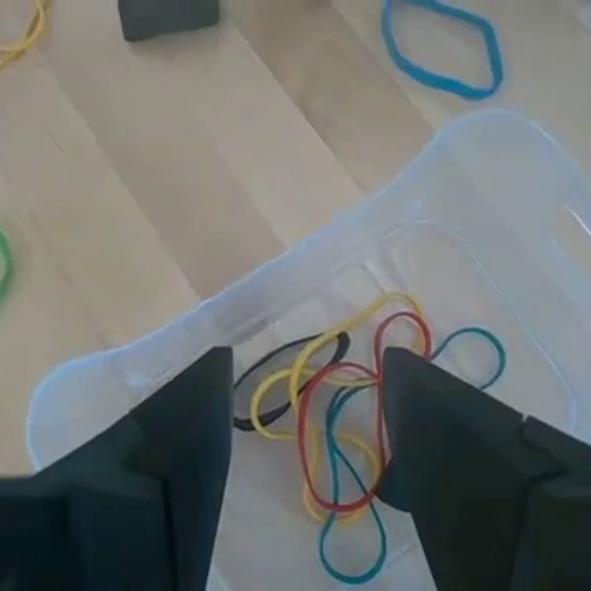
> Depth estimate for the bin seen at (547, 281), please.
0.243 meters
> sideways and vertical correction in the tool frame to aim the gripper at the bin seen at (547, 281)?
right by 0.124 meters, then down by 0.025 meters
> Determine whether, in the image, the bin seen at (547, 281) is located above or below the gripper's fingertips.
above
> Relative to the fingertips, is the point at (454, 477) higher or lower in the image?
lower
